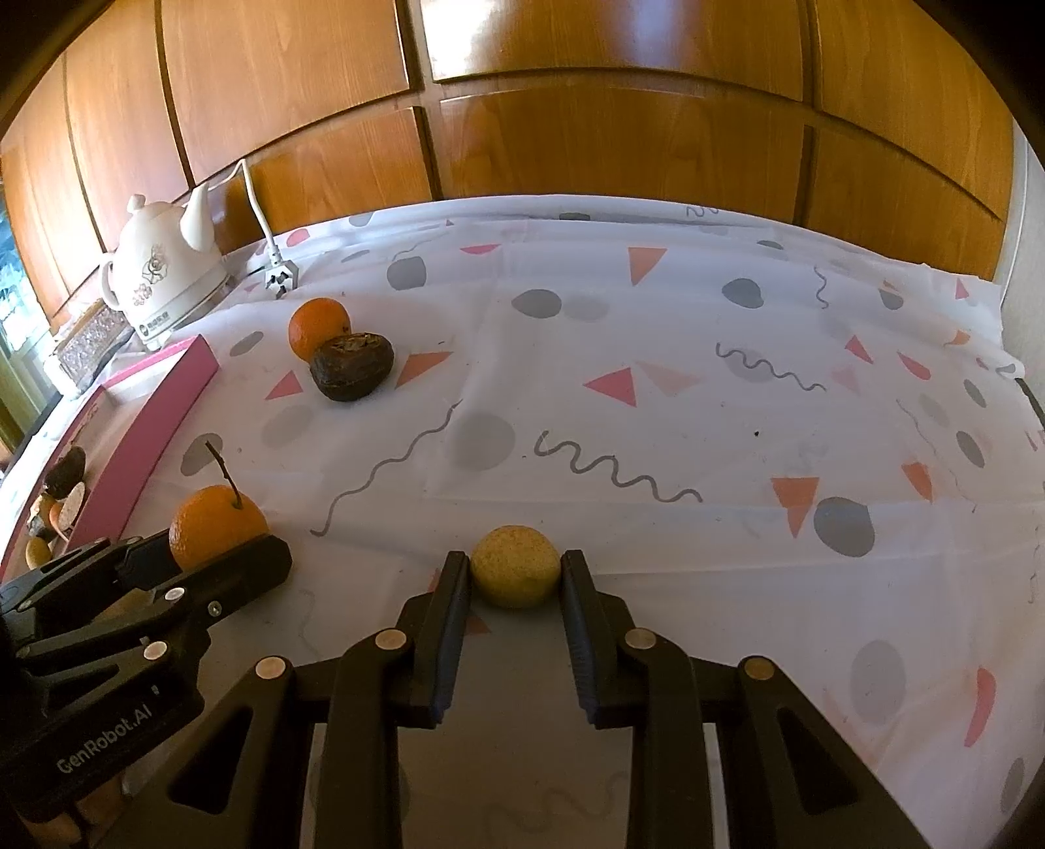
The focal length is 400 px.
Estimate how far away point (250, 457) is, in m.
0.168
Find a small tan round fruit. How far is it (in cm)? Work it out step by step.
Pixel: (516, 567)
Edge pixels: (470, 567), (560, 567)
Size in pixels = 560 − 470 = 90 px
Real size ≈ 2.6 cm
Distance = focal length × real size ÷ size in pixels = 400 × 2.6 ÷ 90 = 11.6 cm
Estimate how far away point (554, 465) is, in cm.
15.2
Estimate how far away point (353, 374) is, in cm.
18.1
